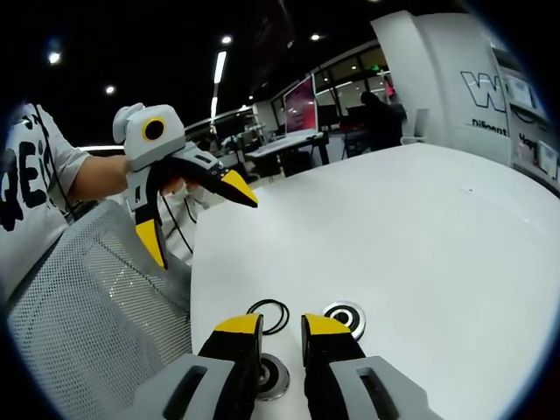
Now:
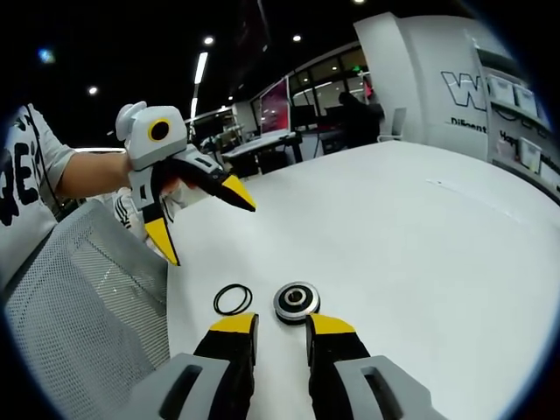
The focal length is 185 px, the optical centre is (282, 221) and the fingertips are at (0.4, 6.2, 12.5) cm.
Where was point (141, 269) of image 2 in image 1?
[160, 274]
